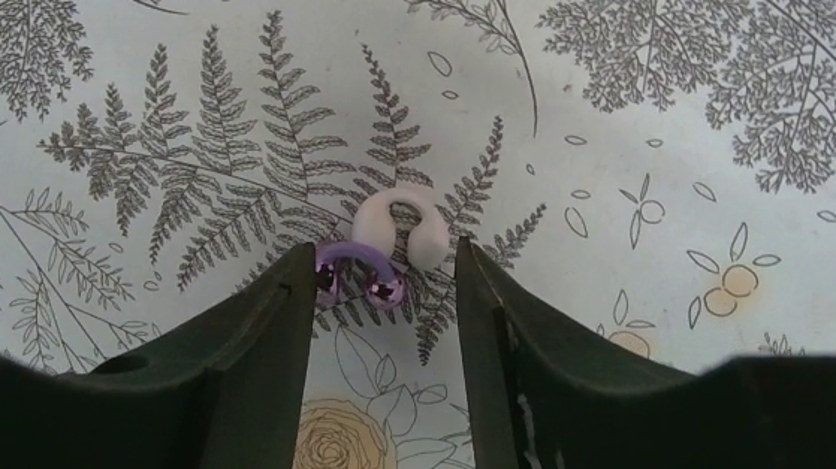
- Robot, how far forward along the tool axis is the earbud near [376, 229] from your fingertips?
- 1.4 centimetres
